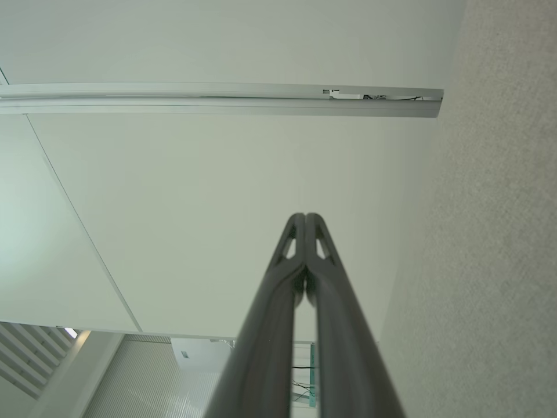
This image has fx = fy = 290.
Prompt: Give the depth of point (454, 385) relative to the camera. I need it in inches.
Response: about 10.2 inches

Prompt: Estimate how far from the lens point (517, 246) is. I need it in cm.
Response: about 17.6 centimeters

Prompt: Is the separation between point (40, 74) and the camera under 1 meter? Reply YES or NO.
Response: YES

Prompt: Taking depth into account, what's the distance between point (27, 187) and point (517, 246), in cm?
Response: about 117.4 centimeters

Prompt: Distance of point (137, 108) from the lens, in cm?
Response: about 70.5 centimeters

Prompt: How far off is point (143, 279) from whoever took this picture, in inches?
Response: about 42.0 inches

